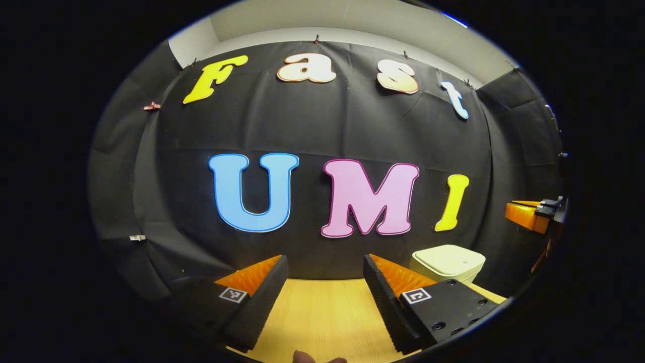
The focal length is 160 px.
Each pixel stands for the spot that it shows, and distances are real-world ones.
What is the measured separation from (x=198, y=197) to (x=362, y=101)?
721 millimetres

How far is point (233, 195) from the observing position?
18.69 inches

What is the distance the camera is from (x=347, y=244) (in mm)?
546

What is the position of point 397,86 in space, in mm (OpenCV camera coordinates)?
(308, -463, 496)

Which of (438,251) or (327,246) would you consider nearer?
(438,251)

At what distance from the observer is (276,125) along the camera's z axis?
1.567ft

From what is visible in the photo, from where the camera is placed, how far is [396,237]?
52.3 centimetres

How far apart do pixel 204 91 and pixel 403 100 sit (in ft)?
2.826

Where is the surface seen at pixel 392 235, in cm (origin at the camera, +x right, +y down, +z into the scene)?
(25.4, 20.8, 52.7)

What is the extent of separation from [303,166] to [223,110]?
402 mm

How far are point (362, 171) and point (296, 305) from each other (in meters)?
0.613

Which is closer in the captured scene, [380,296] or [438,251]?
[380,296]

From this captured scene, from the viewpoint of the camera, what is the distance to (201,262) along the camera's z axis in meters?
0.518

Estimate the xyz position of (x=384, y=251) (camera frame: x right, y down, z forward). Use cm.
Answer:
(23.4, 29.1, 54.1)

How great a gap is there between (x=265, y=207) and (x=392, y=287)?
47.0 centimetres

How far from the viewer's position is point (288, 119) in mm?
481

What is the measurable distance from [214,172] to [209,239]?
0.321 metres

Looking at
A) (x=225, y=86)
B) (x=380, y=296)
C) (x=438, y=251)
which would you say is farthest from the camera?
(x=225, y=86)

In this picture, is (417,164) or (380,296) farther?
(417,164)

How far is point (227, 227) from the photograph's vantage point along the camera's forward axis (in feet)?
1.661

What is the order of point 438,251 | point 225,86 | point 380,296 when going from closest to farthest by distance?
point 380,296 < point 438,251 < point 225,86

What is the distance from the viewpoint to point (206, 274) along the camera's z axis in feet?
1.732

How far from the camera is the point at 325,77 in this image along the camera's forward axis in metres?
0.486
